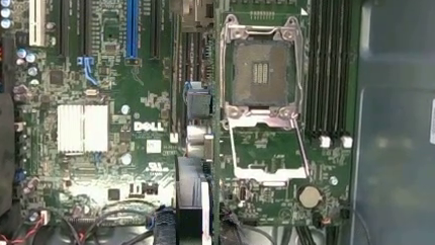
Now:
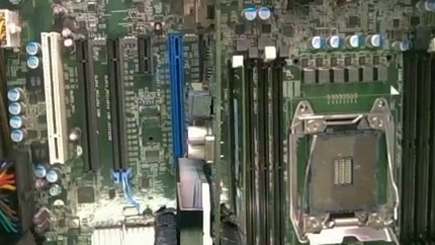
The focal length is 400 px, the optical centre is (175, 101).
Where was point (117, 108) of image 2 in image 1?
[85, 9]
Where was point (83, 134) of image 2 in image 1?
[57, 27]
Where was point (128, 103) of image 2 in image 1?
[94, 6]
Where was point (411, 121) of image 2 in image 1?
[316, 37]
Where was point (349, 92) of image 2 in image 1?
[268, 10]
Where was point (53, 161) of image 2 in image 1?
[31, 43]
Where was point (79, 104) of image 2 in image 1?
[55, 4]
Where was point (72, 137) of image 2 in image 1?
[48, 28]
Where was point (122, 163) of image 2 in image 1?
[86, 51]
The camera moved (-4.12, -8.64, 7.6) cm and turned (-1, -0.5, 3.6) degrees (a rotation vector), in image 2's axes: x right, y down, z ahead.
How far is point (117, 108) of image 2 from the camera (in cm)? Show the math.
In image 1: (85, 9)
Lens distortion: small
Without the rotation = (85, 9) rotated by (1, 0.5, -3.6) degrees = (82, 8)
Parallax in y = 8 - 108 = -100 px
Pixels from centre = 8 - 101 = -93 px
Depth = (focal length · move down - pixels from centre · move ahead) / parallax = (400 · (-8.64) - (-93) · 7.6) / (-100) = (-3456 - (-706.8)) / (-100) = -2749.2 / (-100) = 27.5 cm
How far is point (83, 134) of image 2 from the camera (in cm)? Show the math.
In image 1: (57, 27)
Lens distortion: small
Without the rotation = (57, 27) rotated by (1, 0.5, -3.6) degrees = (56, 27)
Parallax in y = 27 - 134 = -107 px
Pixels from centre = 27 - 101 = -74 px
Depth = (focal length · move down - pixels from centre · move ahead) / parallax = (400 · (-8.64) - (-74) · 7.6) / (-107) = (-3456 - (-562.4)) / (-107) = -2893.6 / (-107) = 27.0 cm
